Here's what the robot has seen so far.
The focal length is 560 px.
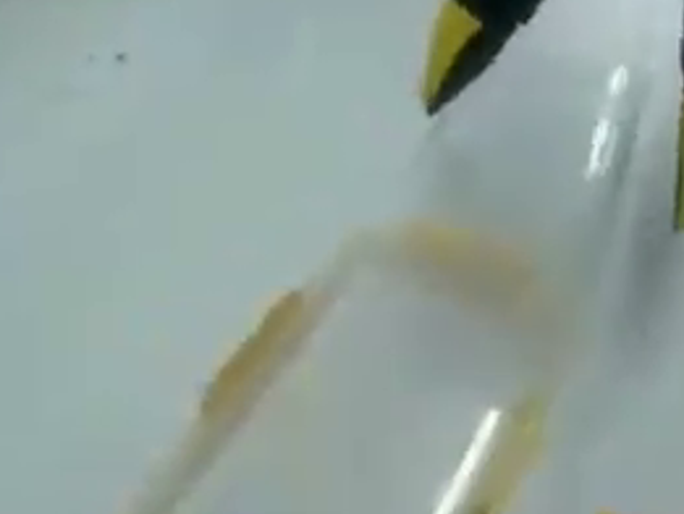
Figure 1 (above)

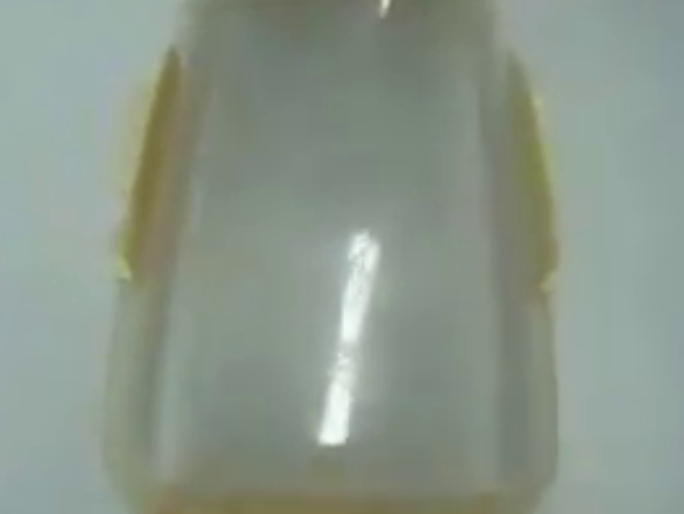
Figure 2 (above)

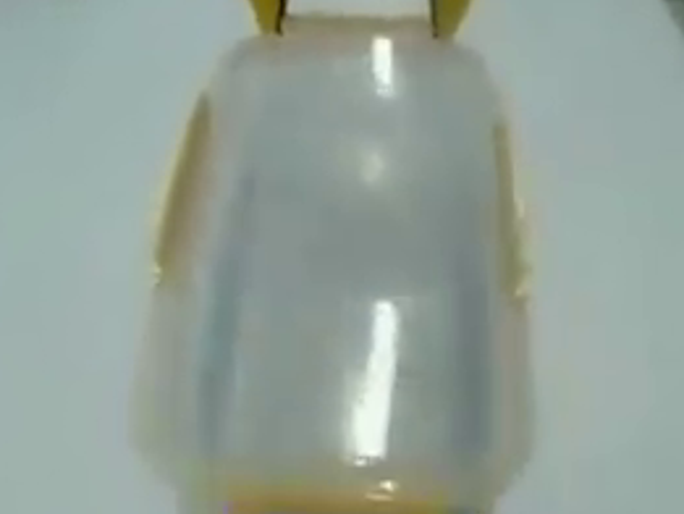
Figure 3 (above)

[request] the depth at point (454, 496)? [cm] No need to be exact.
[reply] 18
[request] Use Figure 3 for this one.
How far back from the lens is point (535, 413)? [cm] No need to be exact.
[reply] 21
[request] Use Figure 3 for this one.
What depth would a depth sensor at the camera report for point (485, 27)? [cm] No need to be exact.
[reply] 33
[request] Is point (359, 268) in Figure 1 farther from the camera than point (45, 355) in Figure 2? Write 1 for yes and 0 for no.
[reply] 1
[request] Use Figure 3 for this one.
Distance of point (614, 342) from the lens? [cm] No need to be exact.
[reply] 22
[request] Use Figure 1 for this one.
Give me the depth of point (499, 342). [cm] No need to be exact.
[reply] 22
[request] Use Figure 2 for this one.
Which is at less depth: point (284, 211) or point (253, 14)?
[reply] point (284, 211)
